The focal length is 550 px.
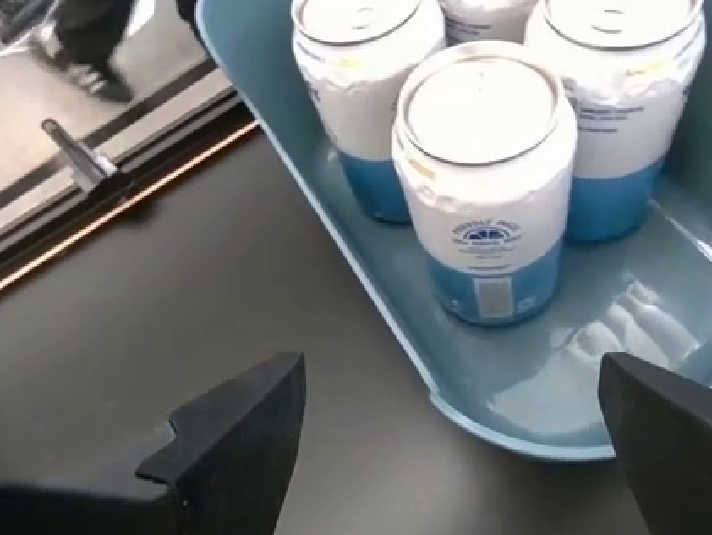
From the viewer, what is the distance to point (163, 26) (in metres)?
1.995

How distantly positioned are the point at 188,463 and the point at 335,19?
0.638ft

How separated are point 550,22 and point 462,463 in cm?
18.6

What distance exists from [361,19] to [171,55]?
1.895 m

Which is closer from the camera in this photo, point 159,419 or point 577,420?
point 577,420

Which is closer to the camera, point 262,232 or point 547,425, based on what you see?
point 547,425

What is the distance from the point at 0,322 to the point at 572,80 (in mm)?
358

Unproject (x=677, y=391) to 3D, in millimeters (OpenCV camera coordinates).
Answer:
(50, 19, 80)

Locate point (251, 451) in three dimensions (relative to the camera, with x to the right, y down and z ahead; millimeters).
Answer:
(-15, 26, 79)

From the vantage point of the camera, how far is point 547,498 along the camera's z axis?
0.230 m

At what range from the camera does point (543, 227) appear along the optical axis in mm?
196

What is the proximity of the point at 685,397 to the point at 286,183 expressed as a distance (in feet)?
0.991

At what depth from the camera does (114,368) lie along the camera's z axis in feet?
1.055

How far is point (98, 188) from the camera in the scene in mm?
365

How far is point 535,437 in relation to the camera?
240 mm

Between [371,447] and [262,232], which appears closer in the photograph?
[371,447]

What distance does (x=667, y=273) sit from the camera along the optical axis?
0.258 metres

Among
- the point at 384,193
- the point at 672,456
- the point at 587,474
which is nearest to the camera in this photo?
the point at 672,456

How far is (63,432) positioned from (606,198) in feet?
1.005

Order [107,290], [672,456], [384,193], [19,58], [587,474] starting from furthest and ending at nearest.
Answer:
1. [19,58]
2. [107,290]
3. [384,193]
4. [587,474]
5. [672,456]

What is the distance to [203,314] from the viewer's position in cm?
32.4

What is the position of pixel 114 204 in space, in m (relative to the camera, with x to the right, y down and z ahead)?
(-0.160, -0.042, 0.380)

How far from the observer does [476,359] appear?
0.864 feet
